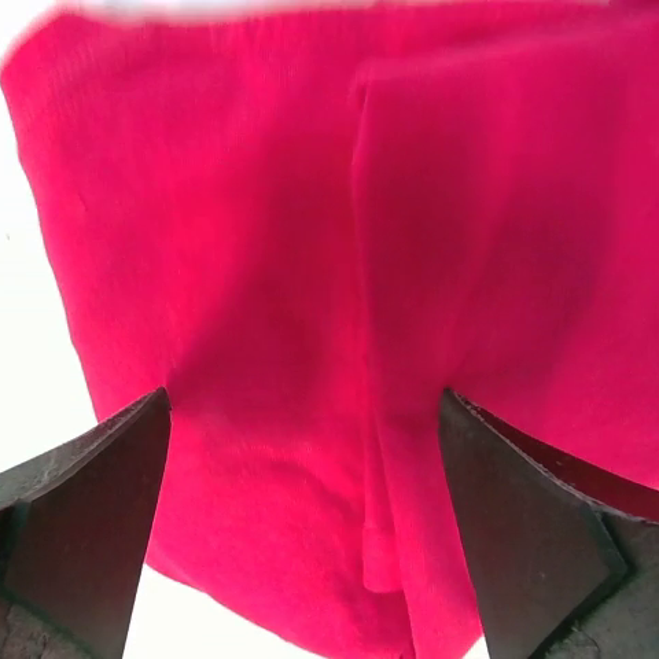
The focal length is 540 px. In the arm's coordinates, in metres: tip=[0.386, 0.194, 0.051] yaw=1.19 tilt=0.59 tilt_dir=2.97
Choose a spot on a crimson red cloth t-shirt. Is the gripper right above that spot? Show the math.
Crimson red cloth t-shirt: pixel (319, 218)
Spot straight below the gripper: (307, 389)
Gap right in the image ≈ 0.004 m
Gap up in the image ≈ 0.050 m
Image right, in the arm's axes = (cos(yaw), sin(yaw)) = (cos(1.19), sin(1.19)) = (0.372, 0.928)
Image up, in the arm's axes = (-sin(yaw), cos(yaw)) = (-0.928, 0.372)
Move = gap right × image right + gap up × image up = 0.004 × (0.372, 0.928) + 0.050 × (-0.928, 0.372) = (-0.045, 0.022) m
Target = tip + move = (0.386, 0.194) + (-0.045, 0.022) = (0.341, 0.216) m
Length of the move = √((-0.045)² + 0.022²) = 0.050 m
Lined up (within 0.02 m)? 0.050 ≥ 0.02, so no
